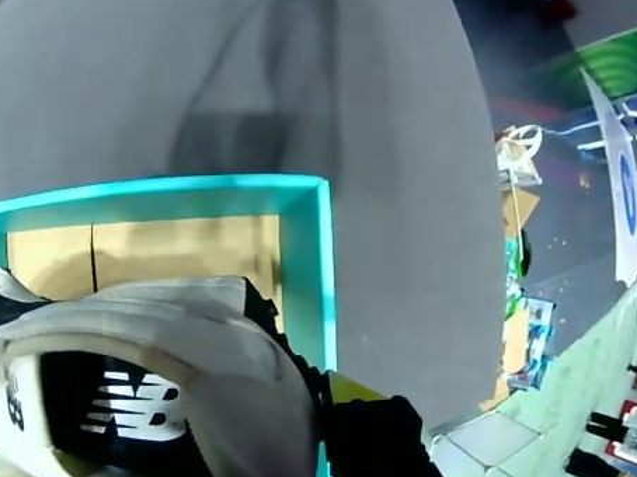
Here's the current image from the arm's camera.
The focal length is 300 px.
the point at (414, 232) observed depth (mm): 381
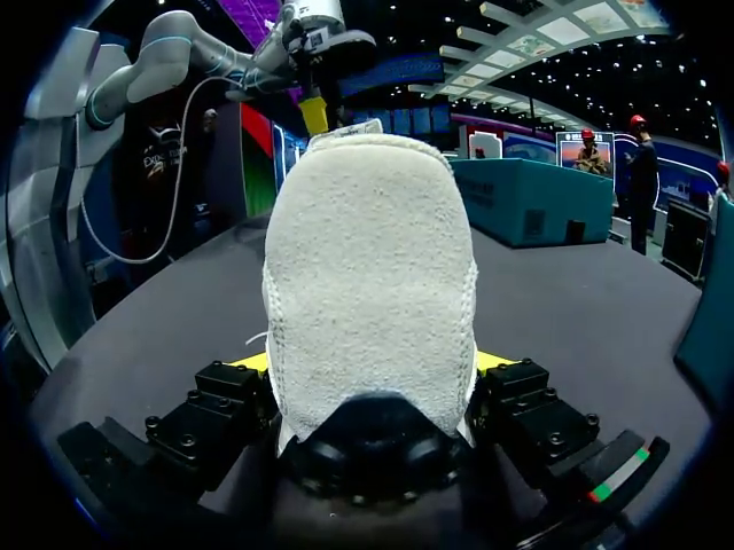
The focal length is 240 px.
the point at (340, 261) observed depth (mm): 64
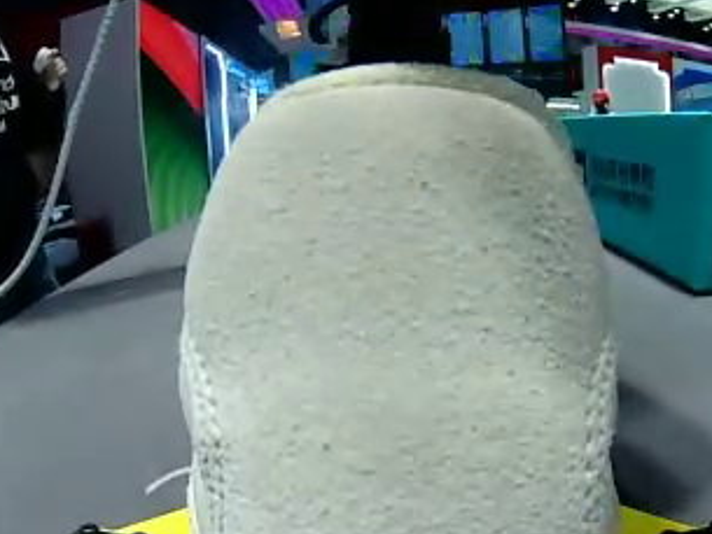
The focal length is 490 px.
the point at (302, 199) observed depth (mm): 66
